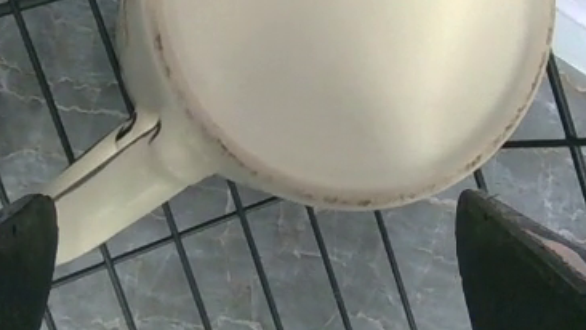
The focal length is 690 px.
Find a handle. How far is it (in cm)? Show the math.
Location: (135, 169)
Endpoints: (91, 149), (137, 220)
Span in the image = √((137 − 91)² + (220 − 149)²) = 85 px
Physical span ≈ 2.1 cm
Distance = focal length × physical span ÷ span in the image = 690 × 2.1 ÷ 85 = 17.0 cm
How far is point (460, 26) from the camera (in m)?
0.163
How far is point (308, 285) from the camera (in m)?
0.293
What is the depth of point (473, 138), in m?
0.163
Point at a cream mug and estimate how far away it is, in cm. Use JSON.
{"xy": [338, 0], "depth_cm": 15.5}
